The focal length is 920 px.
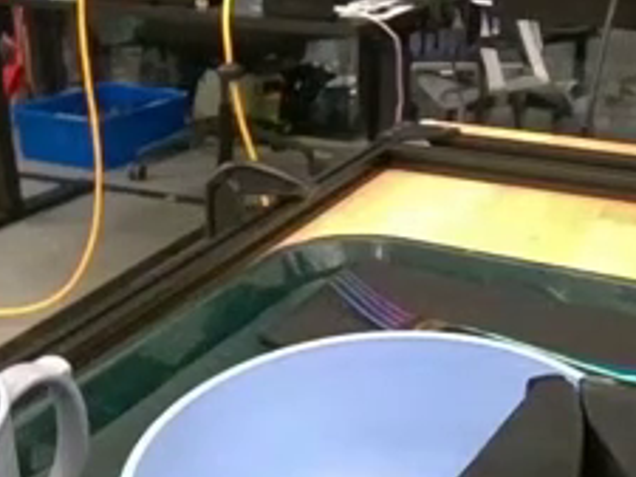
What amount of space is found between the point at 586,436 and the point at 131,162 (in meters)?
3.100

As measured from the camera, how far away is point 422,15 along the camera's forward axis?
2.142 m

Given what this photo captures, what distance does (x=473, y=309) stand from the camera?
1.735 ft

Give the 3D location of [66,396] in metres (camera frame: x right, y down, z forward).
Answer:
(-0.086, 0.056, 0.336)

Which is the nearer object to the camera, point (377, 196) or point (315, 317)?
point (315, 317)

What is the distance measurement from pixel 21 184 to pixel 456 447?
2756 millimetres

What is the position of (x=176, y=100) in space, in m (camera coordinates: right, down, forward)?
(-0.466, -0.473, 3.253)

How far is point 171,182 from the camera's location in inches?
121.36

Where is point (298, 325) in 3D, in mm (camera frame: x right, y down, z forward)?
(-9, 49, 516)

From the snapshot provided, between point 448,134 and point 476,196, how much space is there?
0.432 feet

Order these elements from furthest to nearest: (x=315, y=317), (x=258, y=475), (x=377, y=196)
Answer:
(x=377, y=196) > (x=315, y=317) > (x=258, y=475)

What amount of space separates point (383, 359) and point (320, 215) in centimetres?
36.3

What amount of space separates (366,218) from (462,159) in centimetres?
15.3

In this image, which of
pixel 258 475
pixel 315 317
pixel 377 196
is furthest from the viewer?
pixel 377 196

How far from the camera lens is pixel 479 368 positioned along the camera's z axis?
0.316m

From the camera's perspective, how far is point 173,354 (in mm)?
480

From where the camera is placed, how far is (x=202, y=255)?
593 millimetres

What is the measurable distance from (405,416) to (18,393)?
0.129 m

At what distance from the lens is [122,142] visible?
306.4 cm

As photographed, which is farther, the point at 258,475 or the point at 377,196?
the point at 377,196

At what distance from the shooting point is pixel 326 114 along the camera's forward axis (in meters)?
3.532

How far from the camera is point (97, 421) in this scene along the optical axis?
424mm

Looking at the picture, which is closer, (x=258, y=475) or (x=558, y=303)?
(x=258, y=475)
